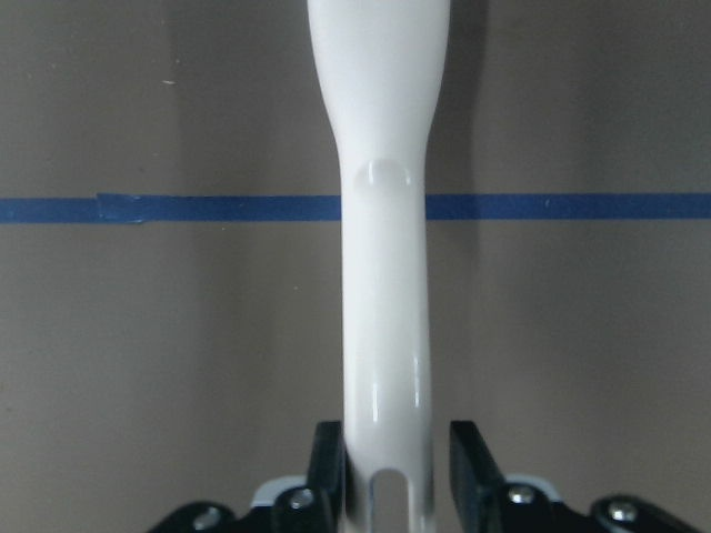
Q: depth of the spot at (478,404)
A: 218 mm
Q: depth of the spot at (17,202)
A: 200 mm
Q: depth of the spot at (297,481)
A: 116 mm
